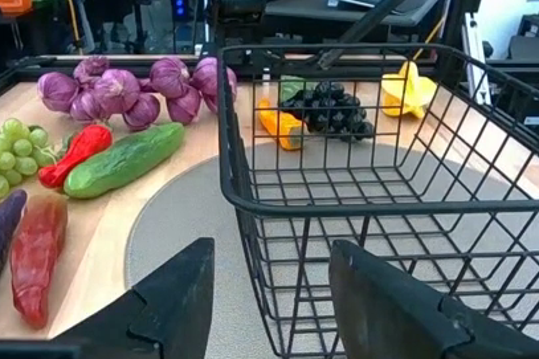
Q1. Would a gripper nudging the red pepper seen at (92,141) straight to the image's vertical midline push it right or left?
A: right
B: left
A1. A

Q2. Which direction, right or left, do you sweep the red pepper seen at (92,141) to get it closer to the gripper, as the camera sees it?
A: left
B: right
A2. B

